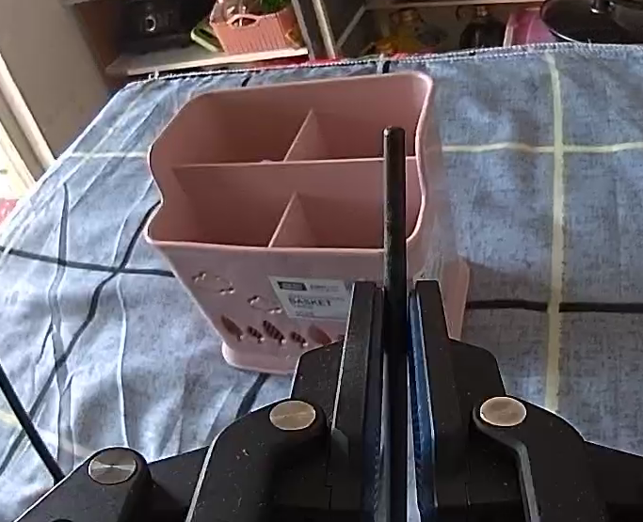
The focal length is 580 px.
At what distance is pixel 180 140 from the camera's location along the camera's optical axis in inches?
12.63

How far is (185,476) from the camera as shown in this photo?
8.1 cm

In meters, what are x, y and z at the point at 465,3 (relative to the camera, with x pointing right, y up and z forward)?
(0.380, 0.684, 1.404)

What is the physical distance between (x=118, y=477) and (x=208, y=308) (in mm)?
261

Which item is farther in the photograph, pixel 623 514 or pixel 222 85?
pixel 222 85

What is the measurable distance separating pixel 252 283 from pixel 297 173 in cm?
6.0

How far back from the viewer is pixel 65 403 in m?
0.374

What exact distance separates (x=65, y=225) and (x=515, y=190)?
0.411m

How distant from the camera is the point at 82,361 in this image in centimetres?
39.8

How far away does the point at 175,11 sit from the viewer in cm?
150.6

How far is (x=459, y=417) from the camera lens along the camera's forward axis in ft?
0.270

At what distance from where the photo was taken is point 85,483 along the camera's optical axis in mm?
72

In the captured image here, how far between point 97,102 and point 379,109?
156.6 cm

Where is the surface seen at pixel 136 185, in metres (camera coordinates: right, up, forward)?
(-0.182, 0.068, 0.545)

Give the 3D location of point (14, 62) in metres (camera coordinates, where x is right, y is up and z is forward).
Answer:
(-0.845, 0.489, 1.342)

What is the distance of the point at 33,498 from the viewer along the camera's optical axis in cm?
32.2

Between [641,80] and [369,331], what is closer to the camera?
[369,331]

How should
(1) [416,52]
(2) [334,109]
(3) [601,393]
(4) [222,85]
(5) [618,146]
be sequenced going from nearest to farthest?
(3) [601,393] < (2) [334,109] < (5) [618,146] < (4) [222,85] < (1) [416,52]

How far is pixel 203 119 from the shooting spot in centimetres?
33.1

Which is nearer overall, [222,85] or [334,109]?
[334,109]

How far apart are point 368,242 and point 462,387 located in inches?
8.53

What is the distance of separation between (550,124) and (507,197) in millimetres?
93

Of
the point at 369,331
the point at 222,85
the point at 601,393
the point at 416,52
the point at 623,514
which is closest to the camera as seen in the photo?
the point at 623,514
